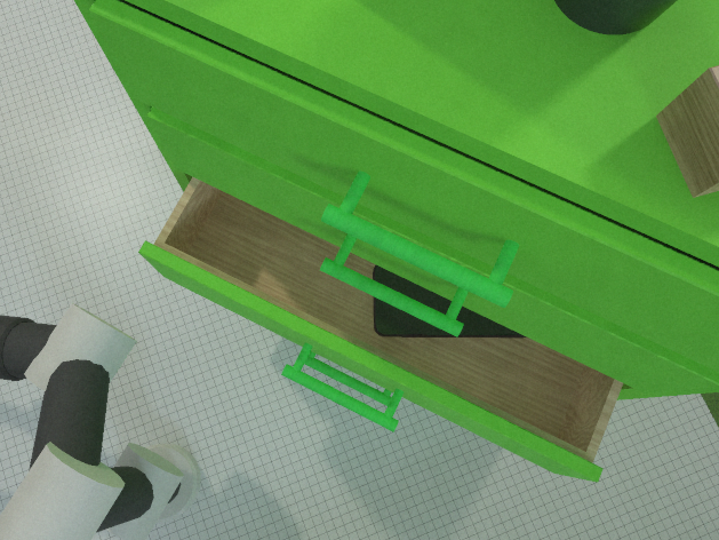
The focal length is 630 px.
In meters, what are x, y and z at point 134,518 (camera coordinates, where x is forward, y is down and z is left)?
(0.631, 0.255, 0.230)

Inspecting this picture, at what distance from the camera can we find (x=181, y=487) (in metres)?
0.784

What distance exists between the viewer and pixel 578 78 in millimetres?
308

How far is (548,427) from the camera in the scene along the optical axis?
0.616m

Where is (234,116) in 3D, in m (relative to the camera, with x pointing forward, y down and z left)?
(0.367, -0.090, 0.073)

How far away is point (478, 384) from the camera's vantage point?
621mm

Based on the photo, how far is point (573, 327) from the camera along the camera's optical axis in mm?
443

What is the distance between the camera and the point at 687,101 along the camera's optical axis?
0.927ft

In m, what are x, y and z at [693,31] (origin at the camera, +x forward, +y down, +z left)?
(0.318, -0.115, -0.160)

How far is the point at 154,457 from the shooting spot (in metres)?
0.702

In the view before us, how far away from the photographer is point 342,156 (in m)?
0.351

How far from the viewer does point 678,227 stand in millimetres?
293

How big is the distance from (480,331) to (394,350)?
0.085m

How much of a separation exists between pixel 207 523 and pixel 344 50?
0.693 metres

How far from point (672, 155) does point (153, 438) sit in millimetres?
729

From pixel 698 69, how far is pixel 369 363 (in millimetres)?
311
